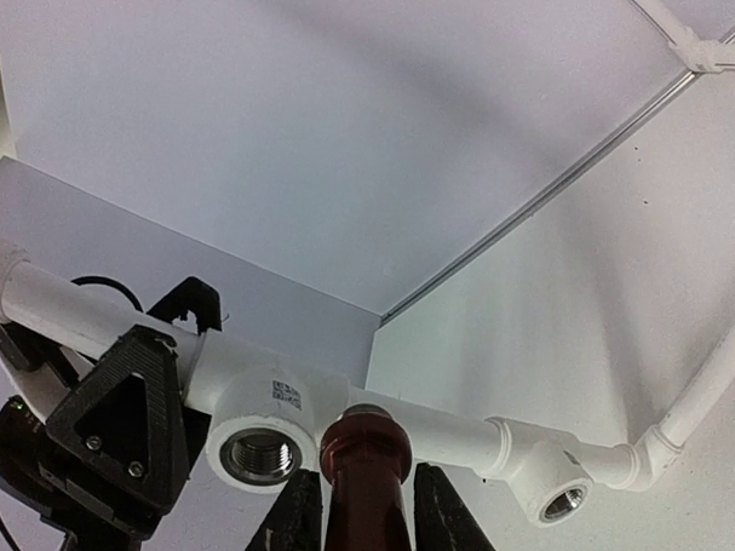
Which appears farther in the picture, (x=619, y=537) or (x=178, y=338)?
(x=619, y=537)

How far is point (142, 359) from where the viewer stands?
128 millimetres

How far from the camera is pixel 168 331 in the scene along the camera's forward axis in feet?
0.45

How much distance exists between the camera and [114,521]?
13.9cm

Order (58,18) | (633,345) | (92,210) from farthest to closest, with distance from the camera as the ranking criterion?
(92,210), (58,18), (633,345)

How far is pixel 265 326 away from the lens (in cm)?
84.2

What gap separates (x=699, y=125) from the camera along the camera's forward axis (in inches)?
12.20

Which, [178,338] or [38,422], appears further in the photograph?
[38,422]

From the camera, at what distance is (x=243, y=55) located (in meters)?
0.47

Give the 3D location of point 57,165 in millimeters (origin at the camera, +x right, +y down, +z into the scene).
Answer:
(-658, -235, 697)

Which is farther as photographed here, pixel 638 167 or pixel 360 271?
pixel 360 271

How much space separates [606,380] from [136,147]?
768 millimetres

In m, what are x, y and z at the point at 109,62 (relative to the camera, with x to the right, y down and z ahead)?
(-0.389, -0.323, 0.491)

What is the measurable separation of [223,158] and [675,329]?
25.66 inches

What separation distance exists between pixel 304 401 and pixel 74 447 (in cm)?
10.3

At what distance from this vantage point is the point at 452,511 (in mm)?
71

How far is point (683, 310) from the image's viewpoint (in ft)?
0.92

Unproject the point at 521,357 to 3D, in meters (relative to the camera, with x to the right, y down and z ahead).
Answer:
(0.180, 0.096, 0.460)

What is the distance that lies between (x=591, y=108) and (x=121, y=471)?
557 mm

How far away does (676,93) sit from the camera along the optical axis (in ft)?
1.15

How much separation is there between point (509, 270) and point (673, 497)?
1.226 feet

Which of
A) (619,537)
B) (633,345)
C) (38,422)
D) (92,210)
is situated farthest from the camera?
(92,210)

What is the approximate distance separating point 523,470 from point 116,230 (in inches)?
33.80
